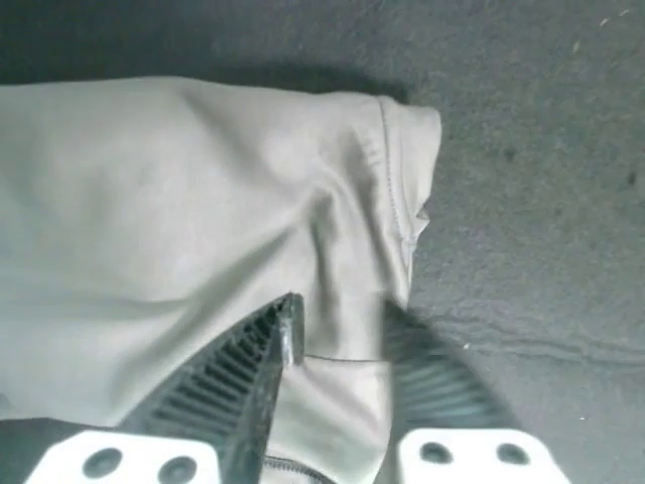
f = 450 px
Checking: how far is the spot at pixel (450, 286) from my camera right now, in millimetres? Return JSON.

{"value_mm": 237}

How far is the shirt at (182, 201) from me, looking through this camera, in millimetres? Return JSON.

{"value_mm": 164}

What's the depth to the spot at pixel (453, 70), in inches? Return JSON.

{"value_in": 8.4}

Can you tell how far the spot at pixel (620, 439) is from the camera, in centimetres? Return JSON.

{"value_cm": 26.8}

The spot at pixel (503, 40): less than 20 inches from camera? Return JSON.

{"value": true}

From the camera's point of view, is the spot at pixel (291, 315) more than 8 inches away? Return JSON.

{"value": false}

